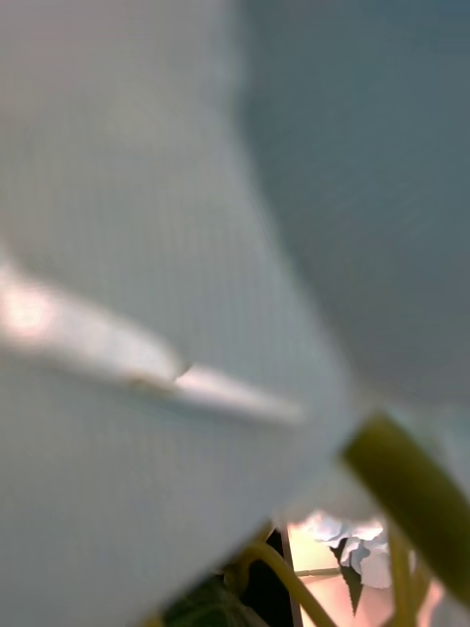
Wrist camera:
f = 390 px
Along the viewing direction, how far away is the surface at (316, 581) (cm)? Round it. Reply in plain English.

About 41 centimeters.

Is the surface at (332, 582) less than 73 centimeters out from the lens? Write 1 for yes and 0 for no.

1

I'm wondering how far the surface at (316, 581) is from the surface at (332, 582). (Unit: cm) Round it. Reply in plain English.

I'd say 2 centimeters.

